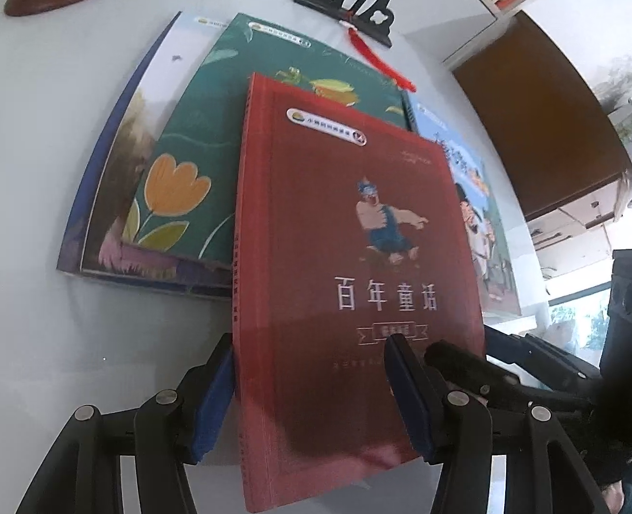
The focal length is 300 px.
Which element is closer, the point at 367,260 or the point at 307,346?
the point at 307,346

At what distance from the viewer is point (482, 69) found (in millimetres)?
461

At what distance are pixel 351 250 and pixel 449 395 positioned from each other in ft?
0.29

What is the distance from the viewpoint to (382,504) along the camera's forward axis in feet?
0.43

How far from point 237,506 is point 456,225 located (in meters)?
0.22

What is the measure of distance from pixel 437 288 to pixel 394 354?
3.13 inches

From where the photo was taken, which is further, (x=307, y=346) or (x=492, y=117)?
(x=492, y=117)

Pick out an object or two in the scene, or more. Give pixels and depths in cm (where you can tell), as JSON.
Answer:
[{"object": "white table", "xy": [25, 327]}, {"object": "blue-edged book", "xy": [108, 172], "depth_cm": 10.9}, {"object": "red book", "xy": [355, 230], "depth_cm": 15.2}, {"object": "green book", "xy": [200, 133], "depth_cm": 13.5}]

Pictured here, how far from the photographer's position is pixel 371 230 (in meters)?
0.16

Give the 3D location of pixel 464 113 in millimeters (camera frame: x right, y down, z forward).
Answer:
(251, -244, 417)

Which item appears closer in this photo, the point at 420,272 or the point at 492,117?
the point at 420,272

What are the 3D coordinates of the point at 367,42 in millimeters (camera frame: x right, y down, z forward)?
(70, -288, 319)

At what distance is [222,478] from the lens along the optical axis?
0.10 m

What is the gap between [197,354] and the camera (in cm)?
11.5

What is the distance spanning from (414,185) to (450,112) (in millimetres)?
287

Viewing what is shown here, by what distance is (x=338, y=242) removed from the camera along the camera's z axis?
14.5 cm

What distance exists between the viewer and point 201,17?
17.0cm

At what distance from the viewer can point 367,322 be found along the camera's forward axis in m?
0.14
